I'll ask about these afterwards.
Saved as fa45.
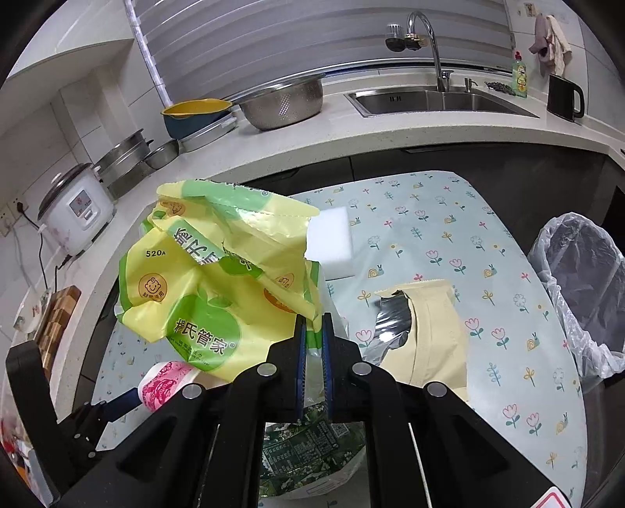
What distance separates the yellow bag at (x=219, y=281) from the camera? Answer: 134mm.
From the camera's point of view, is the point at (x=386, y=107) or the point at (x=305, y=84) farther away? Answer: The point at (x=386, y=107).
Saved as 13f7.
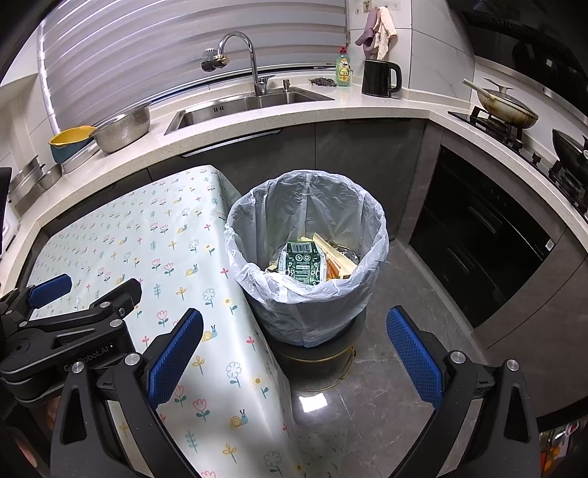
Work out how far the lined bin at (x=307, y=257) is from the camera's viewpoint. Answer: 368mm.
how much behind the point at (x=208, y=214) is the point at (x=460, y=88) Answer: 391mm.
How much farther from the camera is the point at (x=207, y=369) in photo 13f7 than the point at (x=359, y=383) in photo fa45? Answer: 122mm.
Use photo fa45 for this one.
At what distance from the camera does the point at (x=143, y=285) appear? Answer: 122mm.
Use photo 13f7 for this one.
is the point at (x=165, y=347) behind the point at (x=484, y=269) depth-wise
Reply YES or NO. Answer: NO.
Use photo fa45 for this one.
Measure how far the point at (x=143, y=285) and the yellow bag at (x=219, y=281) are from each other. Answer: 51mm.
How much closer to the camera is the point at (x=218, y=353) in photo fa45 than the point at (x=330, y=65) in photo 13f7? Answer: 825mm.
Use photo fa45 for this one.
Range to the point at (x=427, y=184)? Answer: 355mm.
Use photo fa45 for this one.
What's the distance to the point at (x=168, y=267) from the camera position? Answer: 126mm.
